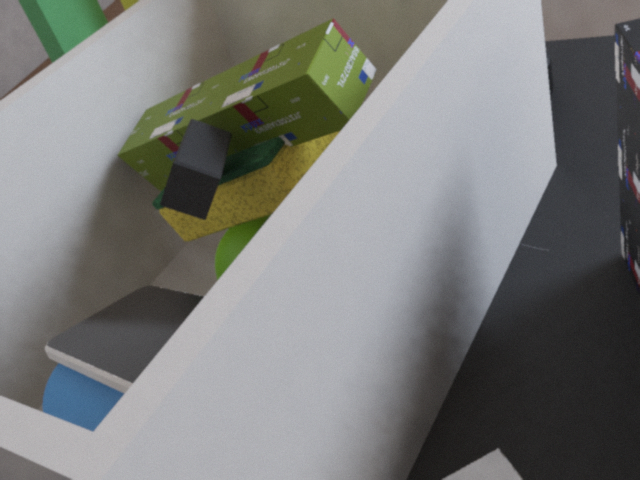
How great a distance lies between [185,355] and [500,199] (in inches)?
10.26

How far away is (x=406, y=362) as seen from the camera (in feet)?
1.119

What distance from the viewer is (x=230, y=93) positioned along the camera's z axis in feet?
1.363

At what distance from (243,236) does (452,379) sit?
14.9 centimetres

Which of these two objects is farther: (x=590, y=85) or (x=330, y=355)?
(x=590, y=85)

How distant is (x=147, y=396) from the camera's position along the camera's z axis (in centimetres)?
20.8

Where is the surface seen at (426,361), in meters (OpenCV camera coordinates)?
(0.053, 0.060, 0.361)

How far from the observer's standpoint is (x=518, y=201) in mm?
453

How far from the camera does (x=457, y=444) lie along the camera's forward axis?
1.197 feet

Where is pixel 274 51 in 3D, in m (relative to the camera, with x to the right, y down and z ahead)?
(-0.026, -0.107, 0.410)

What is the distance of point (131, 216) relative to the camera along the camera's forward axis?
0.513 m

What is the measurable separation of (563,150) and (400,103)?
265mm

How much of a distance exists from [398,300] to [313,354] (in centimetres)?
6.9

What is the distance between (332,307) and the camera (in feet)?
0.911

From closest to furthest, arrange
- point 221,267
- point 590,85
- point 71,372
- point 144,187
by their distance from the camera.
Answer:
point 71,372 → point 221,267 → point 144,187 → point 590,85

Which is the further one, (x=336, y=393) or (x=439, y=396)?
(x=439, y=396)

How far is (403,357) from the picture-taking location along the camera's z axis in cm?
33.8
